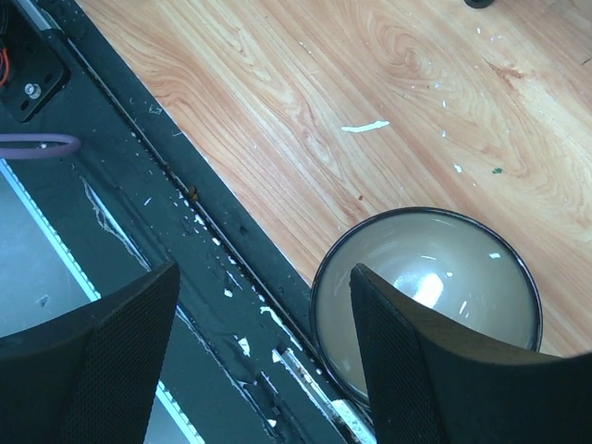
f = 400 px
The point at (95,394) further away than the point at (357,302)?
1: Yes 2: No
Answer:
2
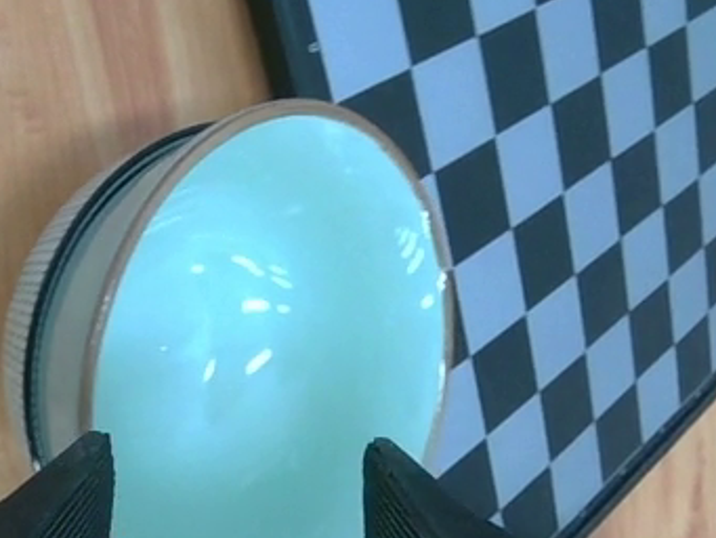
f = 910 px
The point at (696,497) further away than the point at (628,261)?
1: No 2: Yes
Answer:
2
